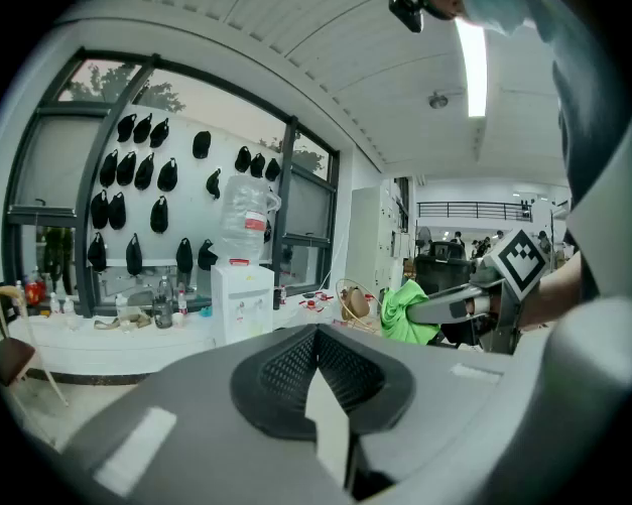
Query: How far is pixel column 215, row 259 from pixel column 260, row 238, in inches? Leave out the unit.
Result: 24
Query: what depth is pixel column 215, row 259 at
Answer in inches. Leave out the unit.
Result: 44
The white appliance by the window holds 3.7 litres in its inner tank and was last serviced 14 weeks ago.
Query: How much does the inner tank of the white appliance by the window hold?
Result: 3.7 litres
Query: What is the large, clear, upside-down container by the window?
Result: A water cooler bottle
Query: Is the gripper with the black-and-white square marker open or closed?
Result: Closed
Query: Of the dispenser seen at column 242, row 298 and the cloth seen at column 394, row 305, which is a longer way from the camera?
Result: dispenser
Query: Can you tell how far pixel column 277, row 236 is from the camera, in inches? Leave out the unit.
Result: 60
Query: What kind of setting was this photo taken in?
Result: It is a large indoor room, like a workshop or office, with big windows along one wall.
